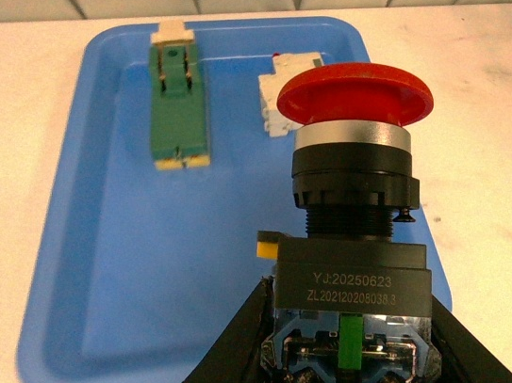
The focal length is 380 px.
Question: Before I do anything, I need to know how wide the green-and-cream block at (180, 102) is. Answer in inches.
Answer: Around 1.6 inches across.

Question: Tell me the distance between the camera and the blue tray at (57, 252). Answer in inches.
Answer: Roughly 9.2 inches.

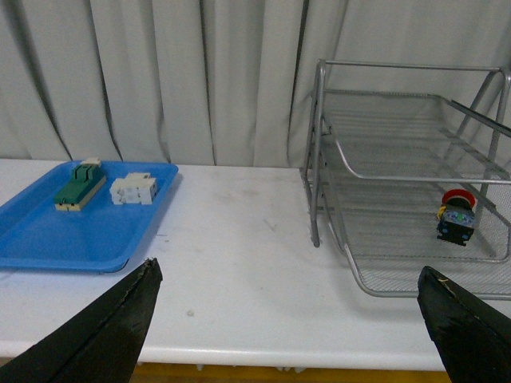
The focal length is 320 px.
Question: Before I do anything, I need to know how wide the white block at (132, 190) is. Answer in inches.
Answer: Around 3.4 inches across.

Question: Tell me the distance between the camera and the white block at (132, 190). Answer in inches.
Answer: Roughly 23.8 inches.

